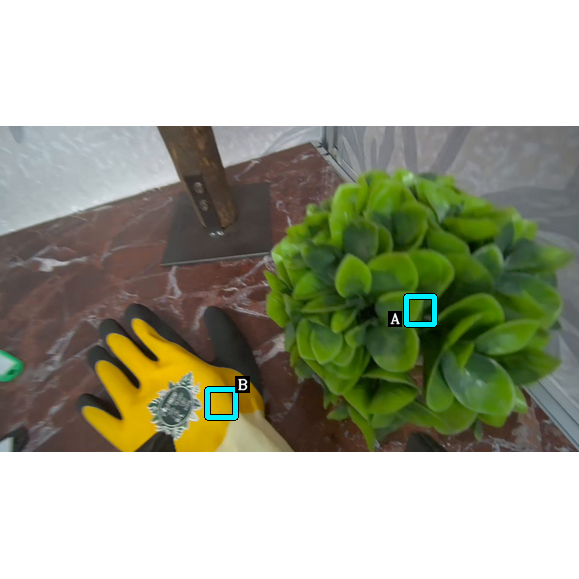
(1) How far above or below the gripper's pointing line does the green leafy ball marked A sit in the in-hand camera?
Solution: up 4.3 cm
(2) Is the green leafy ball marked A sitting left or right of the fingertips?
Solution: right
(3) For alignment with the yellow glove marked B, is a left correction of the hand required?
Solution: yep
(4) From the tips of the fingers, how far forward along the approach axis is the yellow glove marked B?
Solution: 7.2 cm
